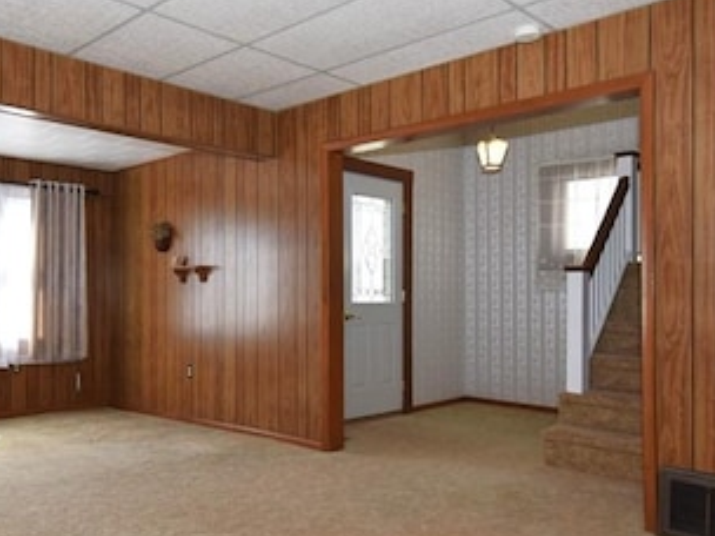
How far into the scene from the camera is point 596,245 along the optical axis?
5.20 m

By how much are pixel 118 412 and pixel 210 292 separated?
1.68 metres

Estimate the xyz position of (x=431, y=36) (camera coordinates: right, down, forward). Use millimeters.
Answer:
(362, -1210, 3630)

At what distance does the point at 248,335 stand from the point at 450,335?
2.67 m

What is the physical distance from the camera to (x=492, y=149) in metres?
5.32

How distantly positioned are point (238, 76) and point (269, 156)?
914mm

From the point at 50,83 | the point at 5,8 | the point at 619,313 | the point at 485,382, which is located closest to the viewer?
the point at 5,8

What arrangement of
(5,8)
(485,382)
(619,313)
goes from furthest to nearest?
(485,382) → (619,313) → (5,8)

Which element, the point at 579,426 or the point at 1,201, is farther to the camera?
the point at 1,201

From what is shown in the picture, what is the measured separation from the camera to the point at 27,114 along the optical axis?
3506 mm

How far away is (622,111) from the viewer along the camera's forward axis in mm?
6023

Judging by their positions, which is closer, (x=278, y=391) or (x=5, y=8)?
(x=5, y=8)

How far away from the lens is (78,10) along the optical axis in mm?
3061

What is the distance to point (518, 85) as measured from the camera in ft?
12.3

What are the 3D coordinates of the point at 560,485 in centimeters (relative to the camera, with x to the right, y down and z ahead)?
(115, 127, 396)

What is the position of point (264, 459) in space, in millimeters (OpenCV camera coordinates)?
(-637, 1287, 4317)

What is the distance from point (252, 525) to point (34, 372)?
152 inches

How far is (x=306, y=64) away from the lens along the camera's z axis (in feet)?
13.1

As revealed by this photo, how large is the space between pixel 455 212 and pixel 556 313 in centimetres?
147

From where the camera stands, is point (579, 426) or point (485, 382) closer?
point (579, 426)

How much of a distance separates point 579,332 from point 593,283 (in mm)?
404

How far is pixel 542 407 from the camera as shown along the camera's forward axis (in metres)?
6.71

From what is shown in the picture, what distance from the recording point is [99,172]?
6514mm
